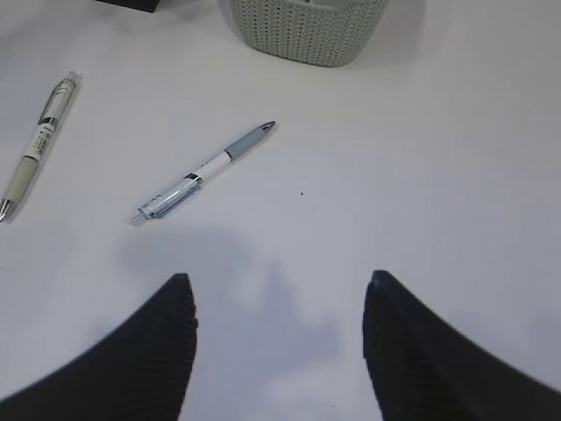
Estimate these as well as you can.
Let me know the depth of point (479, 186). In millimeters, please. 370 mm
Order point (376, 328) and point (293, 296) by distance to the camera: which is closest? point (376, 328)
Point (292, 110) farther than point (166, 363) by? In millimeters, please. 304 mm
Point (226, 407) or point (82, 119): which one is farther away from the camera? point (82, 119)
